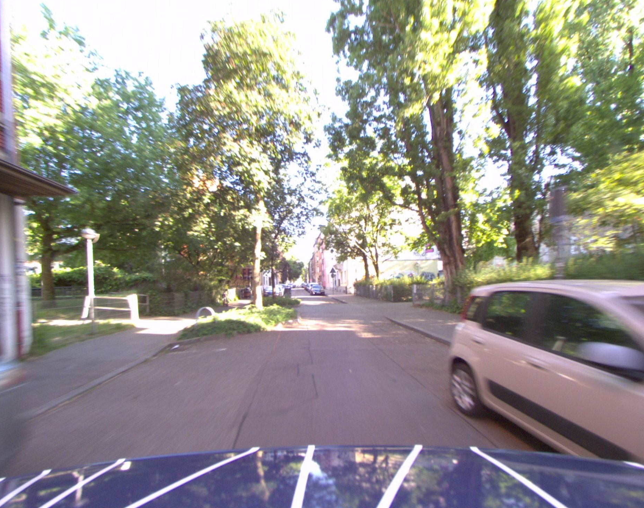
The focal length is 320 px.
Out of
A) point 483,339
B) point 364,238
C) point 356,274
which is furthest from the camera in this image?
point 356,274

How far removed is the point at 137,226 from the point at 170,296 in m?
5.03

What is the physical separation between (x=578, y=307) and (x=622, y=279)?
5744 mm

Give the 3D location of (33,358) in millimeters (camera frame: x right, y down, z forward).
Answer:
(-6278, 2265, 6460)

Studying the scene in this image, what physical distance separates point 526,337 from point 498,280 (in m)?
8.13

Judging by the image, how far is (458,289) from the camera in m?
12.4

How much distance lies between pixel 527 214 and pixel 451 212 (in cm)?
326

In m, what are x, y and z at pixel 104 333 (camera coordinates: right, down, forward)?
(-6.77, 2.50, 9.37)

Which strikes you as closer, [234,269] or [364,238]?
[364,238]

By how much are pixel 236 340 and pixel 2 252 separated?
5701 mm

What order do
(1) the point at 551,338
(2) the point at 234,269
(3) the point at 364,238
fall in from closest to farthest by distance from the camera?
1. (1) the point at 551,338
2. (3) the point at 364,238
3. (2) the point at 234,269

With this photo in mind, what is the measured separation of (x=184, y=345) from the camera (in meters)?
8.33

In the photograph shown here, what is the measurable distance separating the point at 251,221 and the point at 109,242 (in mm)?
10803

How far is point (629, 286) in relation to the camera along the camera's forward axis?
599cm

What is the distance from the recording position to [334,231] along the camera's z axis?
31.3m

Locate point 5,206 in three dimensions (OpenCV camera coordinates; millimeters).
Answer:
(-6504, -961, 6403)

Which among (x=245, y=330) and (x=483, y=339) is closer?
(x=483, y=339)

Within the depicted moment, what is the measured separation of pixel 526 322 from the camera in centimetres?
276

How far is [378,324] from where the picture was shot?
476 inches

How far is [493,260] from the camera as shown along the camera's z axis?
28600mm

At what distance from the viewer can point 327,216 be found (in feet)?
85.6

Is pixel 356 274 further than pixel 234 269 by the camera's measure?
Yes

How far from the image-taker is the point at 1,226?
20.5 feet
